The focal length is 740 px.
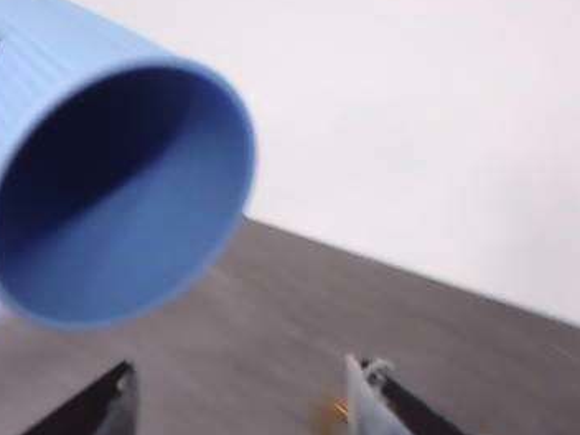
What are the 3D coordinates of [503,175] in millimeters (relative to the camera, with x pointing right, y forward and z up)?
(249, 883, 49)

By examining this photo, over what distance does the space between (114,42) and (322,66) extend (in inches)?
30.65

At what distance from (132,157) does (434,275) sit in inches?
29.76

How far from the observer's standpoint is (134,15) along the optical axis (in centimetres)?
114.5

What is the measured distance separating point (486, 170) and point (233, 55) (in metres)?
0.399

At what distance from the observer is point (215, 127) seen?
0.894 feet

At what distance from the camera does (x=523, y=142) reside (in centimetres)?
84.9

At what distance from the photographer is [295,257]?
108.2 centimetres

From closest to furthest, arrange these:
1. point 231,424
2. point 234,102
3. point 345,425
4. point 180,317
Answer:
point 234,102 < point 345,425 < point 231,424 < point 180,317

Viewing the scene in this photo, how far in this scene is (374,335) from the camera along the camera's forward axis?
2.985 feet

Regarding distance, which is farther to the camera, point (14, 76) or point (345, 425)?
point (345, 425)

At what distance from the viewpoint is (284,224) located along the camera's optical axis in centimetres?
115.1

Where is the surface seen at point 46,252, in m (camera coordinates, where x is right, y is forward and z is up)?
(-0.091, 0.274, -0.013)

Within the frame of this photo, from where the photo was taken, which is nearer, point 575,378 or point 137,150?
point 137,150

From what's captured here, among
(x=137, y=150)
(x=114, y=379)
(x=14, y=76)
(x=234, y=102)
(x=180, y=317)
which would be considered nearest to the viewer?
(x=114, y=379)

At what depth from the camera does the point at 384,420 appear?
0.111 metres

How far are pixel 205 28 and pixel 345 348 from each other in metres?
0.502

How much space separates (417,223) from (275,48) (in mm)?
304

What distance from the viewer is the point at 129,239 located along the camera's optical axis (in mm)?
293

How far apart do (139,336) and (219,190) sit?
2.297 ft

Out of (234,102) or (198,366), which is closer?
(234,102)

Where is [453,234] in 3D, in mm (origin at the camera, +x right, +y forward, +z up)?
(210, 962, -22)

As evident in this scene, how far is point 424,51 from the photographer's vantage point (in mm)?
881
